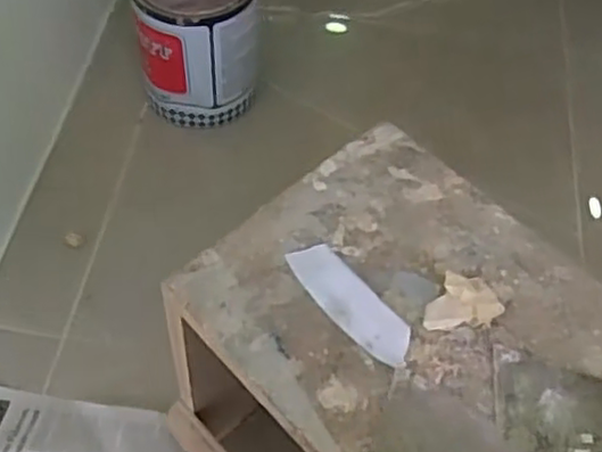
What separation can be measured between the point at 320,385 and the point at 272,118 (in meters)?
0.63

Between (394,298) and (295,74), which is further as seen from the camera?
(295,74)

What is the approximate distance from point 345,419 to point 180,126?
25.51 inches

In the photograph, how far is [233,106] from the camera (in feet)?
3.35

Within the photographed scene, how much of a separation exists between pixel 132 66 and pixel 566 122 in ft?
2.07

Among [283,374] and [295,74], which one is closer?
[283,374]

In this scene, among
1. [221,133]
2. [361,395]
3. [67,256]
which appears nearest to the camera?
[361,395]

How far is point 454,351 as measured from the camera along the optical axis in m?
0.49

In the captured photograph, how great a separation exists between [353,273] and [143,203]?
512mm

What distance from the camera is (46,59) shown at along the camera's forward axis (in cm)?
113.5

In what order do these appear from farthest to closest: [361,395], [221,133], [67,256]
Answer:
[221,133] → [67,256] → [361,395]

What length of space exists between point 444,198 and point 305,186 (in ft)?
0.33

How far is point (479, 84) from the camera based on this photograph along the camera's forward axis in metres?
1.10

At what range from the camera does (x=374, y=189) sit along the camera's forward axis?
55.0 cm

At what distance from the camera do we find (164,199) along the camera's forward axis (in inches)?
37.91

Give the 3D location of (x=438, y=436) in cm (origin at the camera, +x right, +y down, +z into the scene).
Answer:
(8.0, 12.3, 44.9)

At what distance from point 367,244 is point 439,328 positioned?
76 mm

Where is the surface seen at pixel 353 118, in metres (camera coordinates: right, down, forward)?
(0.074, -0.152, 1.077)

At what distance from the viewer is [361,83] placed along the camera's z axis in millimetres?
1077

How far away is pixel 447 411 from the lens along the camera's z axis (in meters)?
0.46

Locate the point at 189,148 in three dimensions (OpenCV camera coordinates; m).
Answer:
(-0.150, -0.104, 1.011)

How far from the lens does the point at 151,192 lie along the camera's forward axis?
0.97 metres

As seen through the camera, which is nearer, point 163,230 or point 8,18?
point 163,230
